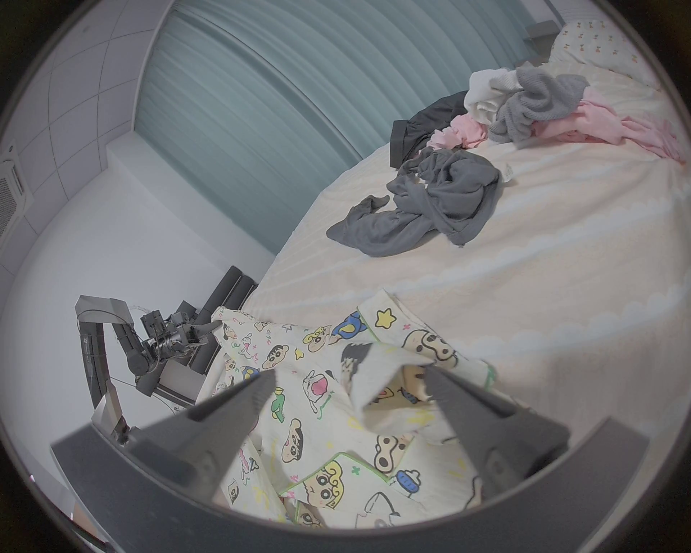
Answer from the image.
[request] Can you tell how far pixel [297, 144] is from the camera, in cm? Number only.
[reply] 127.0
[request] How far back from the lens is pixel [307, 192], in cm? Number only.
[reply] 160.5
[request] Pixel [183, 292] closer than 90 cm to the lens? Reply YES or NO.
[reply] NO
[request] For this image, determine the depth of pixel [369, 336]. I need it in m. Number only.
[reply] 0.183
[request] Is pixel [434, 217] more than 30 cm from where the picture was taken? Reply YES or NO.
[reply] NO
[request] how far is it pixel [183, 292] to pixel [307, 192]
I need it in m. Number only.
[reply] 1.630
